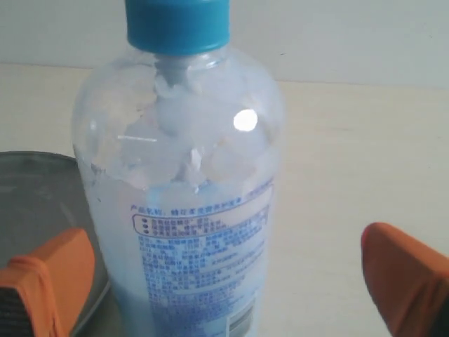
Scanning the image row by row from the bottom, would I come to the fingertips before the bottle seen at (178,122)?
Yes.
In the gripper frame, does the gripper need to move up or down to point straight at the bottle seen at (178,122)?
Up.
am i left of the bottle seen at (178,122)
No.
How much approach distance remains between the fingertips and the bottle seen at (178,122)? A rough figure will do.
About 1 cm.
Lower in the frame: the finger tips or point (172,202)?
The finger tips.
